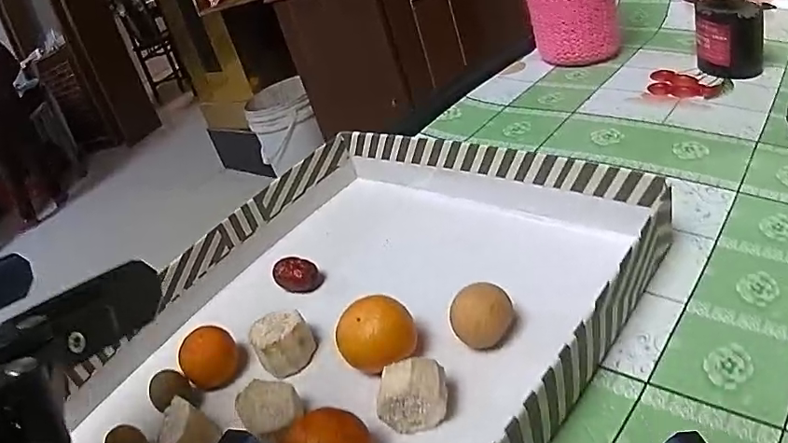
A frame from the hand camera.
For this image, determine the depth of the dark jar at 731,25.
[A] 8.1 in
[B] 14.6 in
[B] 14.6 in

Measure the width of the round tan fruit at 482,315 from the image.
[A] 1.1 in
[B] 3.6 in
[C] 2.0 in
[A] 1.1 in

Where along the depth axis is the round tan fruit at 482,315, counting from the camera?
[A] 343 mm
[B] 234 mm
[B] 234 mm

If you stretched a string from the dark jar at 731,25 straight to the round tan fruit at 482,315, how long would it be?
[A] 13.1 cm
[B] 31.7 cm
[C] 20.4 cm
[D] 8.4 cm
[B] 31.7 cm

